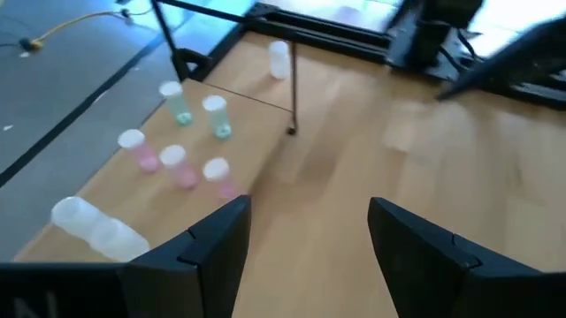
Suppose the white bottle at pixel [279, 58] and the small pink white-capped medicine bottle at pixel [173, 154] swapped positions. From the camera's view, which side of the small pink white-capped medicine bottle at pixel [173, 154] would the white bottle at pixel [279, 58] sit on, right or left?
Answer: left
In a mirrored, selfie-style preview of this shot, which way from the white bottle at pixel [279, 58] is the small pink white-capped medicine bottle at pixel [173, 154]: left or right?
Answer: right
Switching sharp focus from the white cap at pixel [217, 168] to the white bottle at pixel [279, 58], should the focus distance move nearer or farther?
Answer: farther
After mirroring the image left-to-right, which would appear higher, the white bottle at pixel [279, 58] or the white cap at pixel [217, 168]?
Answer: the white bottle
